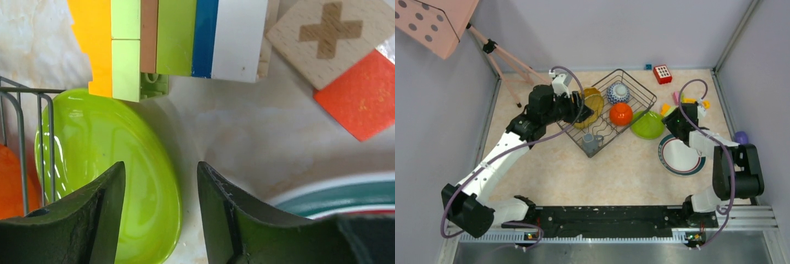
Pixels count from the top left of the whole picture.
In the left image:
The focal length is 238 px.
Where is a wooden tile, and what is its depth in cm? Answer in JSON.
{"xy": [330, 33], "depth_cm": 8.2}
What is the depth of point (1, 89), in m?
0.154
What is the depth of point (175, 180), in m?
0.151
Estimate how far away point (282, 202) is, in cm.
13.3
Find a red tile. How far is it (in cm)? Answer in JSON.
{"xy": [369, 93], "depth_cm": 8.4}
